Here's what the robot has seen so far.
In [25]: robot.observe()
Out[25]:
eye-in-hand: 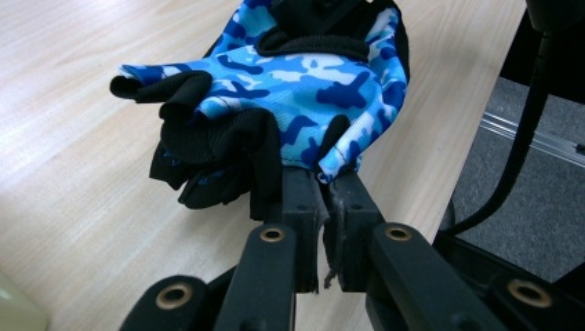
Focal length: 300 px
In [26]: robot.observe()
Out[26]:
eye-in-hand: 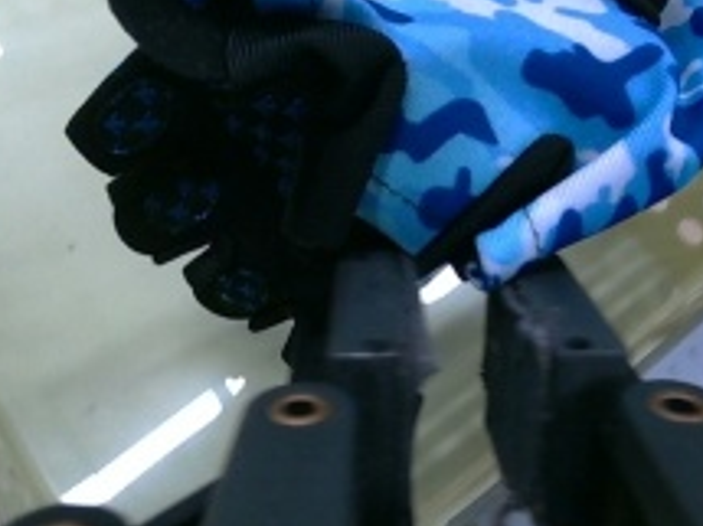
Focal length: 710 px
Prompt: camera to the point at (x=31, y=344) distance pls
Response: About 198 mm.

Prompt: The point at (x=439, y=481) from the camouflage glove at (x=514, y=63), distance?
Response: ~128 mm

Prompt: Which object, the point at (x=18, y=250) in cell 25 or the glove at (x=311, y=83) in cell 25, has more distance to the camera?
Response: The point at (x=18, y=250) in cell 25 is farther.

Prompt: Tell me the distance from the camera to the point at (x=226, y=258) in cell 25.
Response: Roughly 134 mm from the viewpoint.

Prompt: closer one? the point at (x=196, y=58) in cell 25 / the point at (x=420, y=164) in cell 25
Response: The point at (x=420, y=164) in cell 25, I think.

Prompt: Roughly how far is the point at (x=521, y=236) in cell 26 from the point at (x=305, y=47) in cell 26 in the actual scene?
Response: ~34 mm

